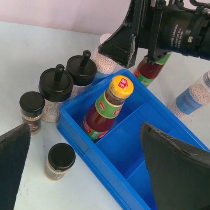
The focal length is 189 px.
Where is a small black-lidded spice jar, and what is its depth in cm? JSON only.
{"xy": [60, 160], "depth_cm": 27.3}
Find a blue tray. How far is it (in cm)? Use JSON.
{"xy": [91, 154], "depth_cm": 34.6}
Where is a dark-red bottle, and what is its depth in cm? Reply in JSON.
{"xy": [106, 109], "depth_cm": 28.8}
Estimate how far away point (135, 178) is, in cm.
39.0
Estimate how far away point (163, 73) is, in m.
0.599
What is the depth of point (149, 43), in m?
0.275
